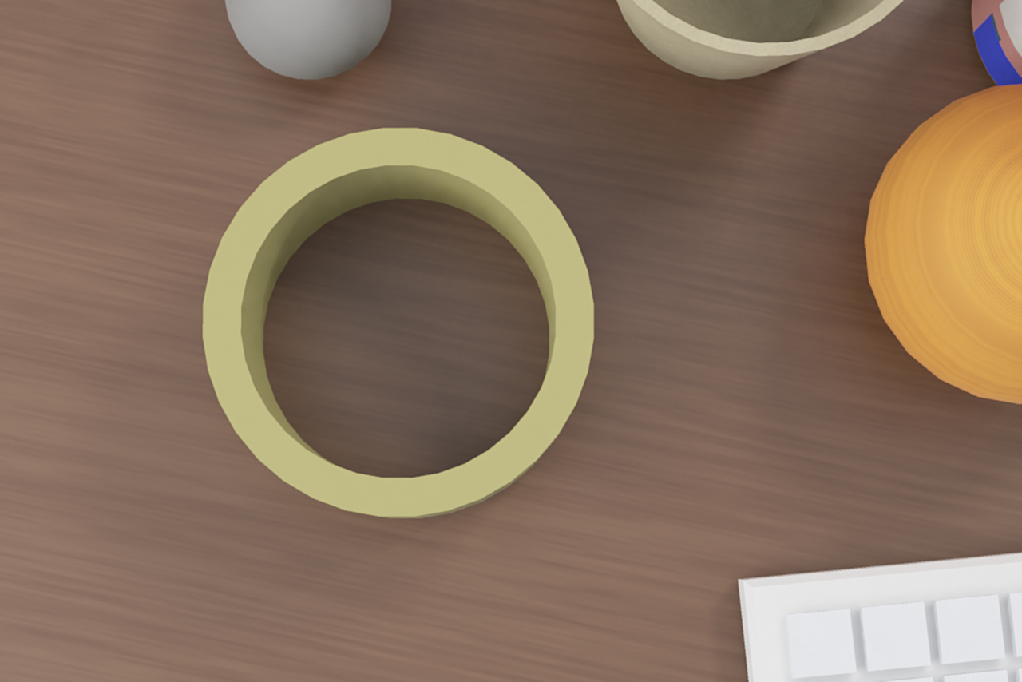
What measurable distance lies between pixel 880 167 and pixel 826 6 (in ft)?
0.148

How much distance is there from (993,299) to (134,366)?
22.1 centimetres

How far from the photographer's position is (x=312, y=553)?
1.704 feet

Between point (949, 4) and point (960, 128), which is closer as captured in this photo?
point (960, 128)

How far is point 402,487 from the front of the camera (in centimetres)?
47.3

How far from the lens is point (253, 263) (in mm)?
479

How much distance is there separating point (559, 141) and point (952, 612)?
0.160 meters

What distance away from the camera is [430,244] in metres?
0.528

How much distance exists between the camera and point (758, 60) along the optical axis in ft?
1.530

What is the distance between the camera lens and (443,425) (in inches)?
20.60

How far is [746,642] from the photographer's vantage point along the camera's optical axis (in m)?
0.514

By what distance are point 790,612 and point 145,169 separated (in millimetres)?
205

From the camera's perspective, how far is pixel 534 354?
0.525 meters

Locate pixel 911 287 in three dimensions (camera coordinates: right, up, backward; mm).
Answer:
(96, 13, -474)

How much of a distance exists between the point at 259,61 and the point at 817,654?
0.680 ft

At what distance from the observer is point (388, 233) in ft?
1.732

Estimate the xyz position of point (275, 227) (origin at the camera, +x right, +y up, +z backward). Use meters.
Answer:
(-0.057, 0.028, -0.482)

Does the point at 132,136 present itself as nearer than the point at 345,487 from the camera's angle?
No

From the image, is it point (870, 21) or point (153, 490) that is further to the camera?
point (153, 490)

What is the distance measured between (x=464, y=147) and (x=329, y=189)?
0.118ft

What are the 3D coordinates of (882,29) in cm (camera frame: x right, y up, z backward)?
(10.0, 8.4, -53.5)
